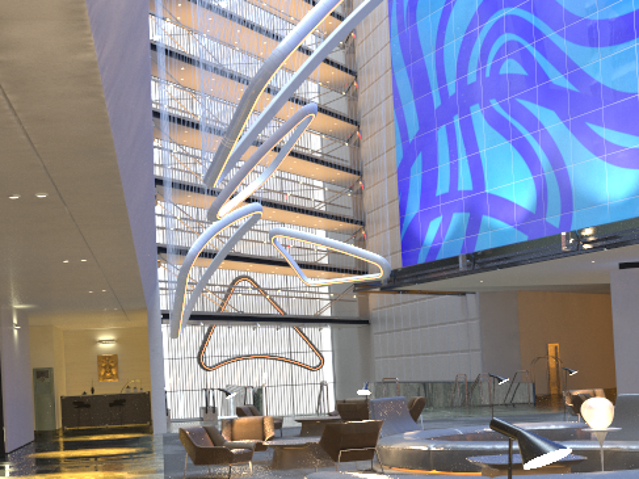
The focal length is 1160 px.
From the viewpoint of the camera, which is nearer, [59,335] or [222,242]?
[59,335]

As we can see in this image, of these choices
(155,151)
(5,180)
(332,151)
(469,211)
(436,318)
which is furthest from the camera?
(332,151)

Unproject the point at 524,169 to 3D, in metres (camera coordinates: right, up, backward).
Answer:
(5.97, 1.99, -35.64)

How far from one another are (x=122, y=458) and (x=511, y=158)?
18433 millimetres

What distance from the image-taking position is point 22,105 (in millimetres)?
8063

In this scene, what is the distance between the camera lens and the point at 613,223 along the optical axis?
29442 mm

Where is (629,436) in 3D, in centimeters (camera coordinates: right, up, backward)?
(390, -250, -1507)

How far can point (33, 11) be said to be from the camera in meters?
6.10

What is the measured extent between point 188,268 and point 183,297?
5.45 ft

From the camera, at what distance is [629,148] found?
3151 cm

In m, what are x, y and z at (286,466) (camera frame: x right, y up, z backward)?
(-0.49, -3.49, -17.75)

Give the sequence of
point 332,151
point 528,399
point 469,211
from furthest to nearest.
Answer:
point 332,151, point 528,399, point 469,211

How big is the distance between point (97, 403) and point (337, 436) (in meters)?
23.0

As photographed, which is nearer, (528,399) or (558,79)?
(558,79)

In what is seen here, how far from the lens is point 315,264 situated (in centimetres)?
5574

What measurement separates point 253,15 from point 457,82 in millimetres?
16351

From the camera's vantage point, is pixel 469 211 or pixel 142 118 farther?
pixel 469 211

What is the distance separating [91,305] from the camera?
95.2ft

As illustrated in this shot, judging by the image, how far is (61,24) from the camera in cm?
636

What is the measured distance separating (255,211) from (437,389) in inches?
790

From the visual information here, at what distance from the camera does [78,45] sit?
6767 millimetres

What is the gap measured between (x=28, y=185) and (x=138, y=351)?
104ft

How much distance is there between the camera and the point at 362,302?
60.5 metres
